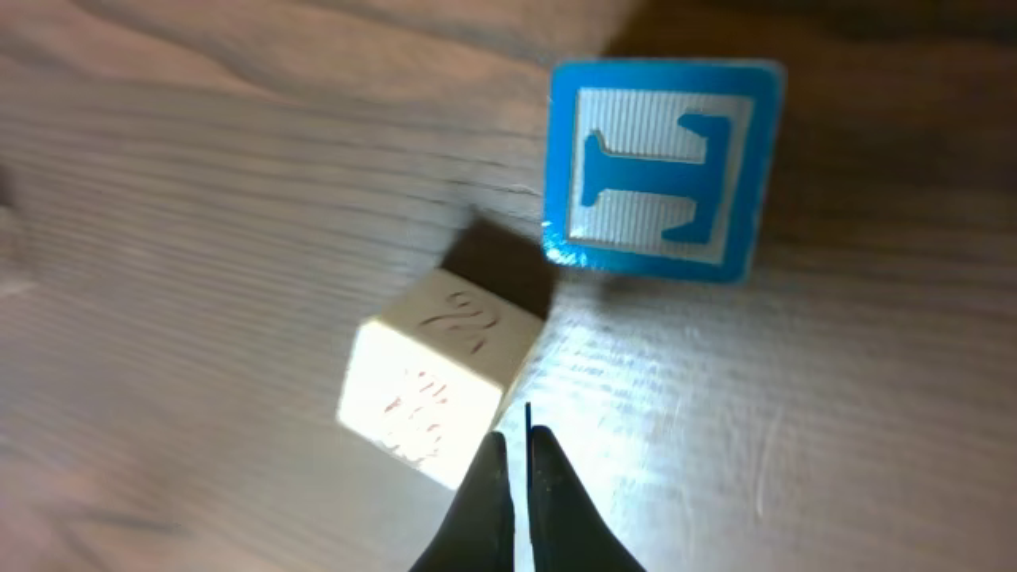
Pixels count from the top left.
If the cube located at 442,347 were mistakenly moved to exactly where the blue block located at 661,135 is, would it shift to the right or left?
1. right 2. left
1. right

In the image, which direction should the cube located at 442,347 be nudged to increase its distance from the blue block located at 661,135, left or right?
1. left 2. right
1. left

